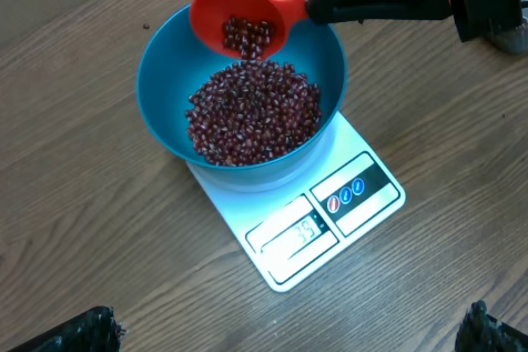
Which direction, up or down in its own view, must the hand go to point right at the red scoop? up
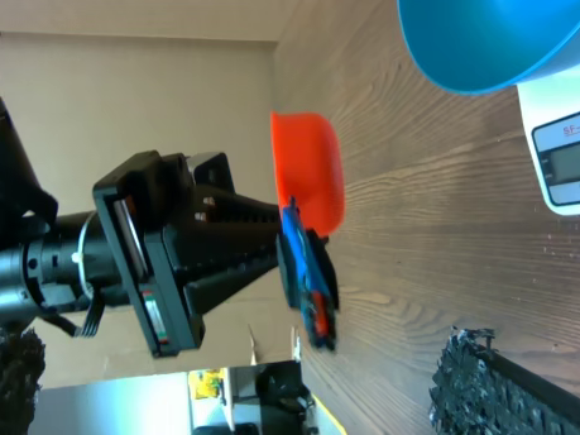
Which direction, up or down in its own view, must the hand go to point right at the blue bowl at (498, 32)? up
